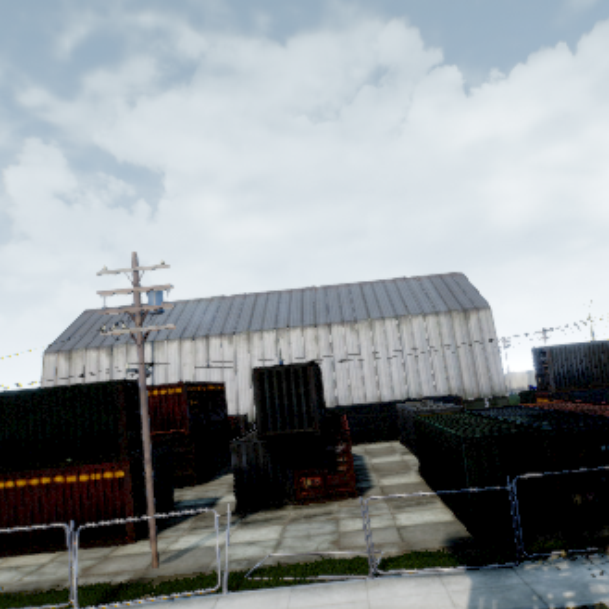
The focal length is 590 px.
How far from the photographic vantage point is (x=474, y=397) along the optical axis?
58.9m

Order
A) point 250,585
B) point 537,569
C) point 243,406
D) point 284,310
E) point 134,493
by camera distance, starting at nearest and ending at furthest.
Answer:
1. point 537,569
2. point 250,585
3. point 134,493
4. point 243,406
5. point 284,310

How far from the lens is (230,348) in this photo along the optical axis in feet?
206

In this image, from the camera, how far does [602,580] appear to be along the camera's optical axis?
12906 mm

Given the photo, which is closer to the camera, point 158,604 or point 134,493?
point 158,604

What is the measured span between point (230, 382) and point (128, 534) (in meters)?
39.9

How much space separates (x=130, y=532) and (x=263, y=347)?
41.2 m

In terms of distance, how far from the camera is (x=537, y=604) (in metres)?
12.0

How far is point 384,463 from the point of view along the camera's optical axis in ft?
114

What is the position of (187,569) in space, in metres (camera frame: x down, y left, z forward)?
(7.97, 3.44, 17.65)

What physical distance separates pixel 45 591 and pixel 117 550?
3.67 m

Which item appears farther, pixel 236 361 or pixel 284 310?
pixel 284 310

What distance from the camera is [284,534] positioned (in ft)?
67.5

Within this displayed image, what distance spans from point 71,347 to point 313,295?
90.7 feet

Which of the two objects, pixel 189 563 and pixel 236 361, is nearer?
pixel 189 563

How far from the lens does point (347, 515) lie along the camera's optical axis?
73.2 ft

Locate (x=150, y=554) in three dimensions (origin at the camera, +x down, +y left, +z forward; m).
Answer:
(8.45, 5.10, 19.90)

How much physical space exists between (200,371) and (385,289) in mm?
23928

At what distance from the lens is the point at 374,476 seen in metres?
30.5

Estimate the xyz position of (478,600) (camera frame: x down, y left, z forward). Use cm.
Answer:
(655, -384, 1262)

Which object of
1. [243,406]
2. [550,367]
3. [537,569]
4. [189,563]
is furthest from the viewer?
[243,406]

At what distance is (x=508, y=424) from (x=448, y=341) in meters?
41.0

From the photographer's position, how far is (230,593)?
49.4 feet
